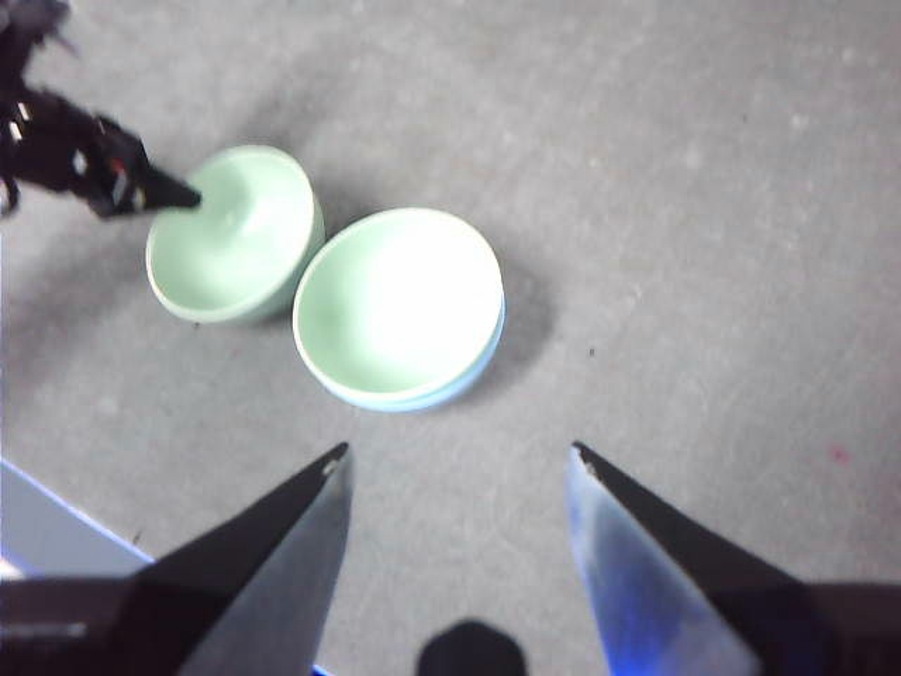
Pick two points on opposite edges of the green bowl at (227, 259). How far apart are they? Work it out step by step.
Actual size ≈ 14.7 cm
Edge pixels: (191, 320), (280, 152)
Size in the image = sqrt((280 - 191)^2 + (320 - 152)^2) = 190 px
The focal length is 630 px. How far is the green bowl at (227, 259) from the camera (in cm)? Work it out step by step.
Depth = focal length * actual size / size in the image = 630 * 14.7 / 190 = 48.7 cm
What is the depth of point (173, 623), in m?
0.06
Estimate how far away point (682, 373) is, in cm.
42.1
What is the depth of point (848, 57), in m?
0.51
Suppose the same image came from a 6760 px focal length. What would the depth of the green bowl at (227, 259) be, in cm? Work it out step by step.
Depth = focal length * actual size / size in the image = 6760 * 14.7 / 190 = 523.0 cm
